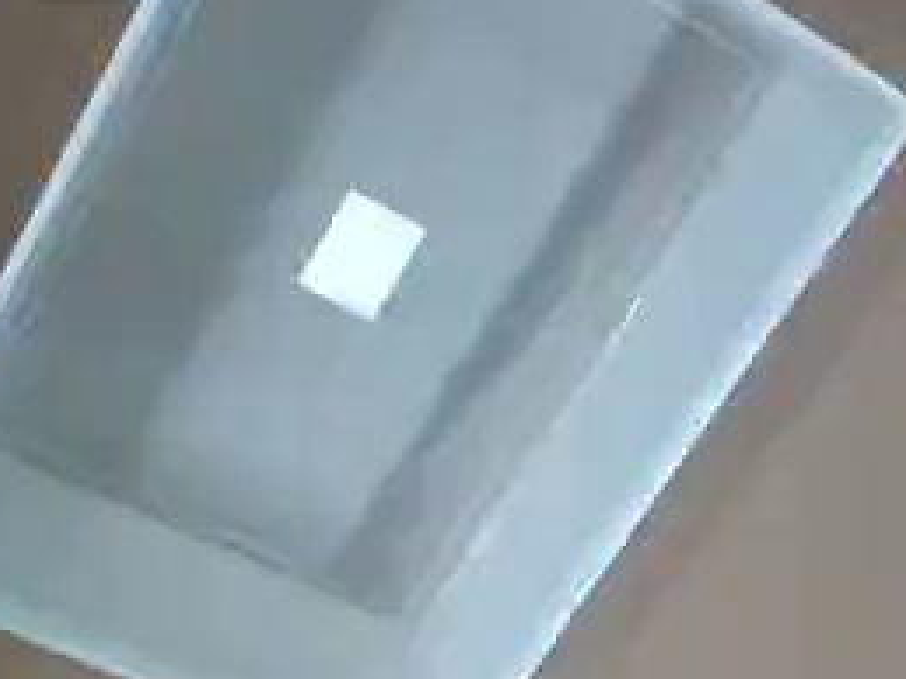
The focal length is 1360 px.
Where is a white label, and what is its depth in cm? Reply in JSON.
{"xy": [362, 250], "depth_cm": 55.5}
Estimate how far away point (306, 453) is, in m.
0.584
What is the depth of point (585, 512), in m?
0.533
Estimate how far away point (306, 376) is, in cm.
57.2
